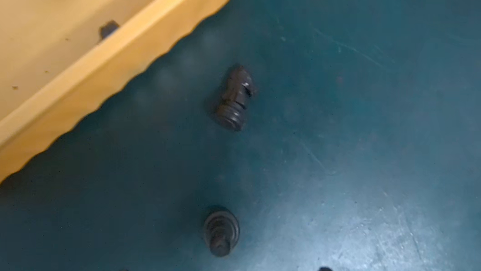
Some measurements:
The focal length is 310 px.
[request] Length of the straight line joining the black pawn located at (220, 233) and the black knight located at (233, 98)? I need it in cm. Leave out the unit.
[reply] 6.1
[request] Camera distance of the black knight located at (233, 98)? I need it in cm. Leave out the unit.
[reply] 15.2
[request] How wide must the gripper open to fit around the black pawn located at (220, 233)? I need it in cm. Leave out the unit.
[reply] 1.8
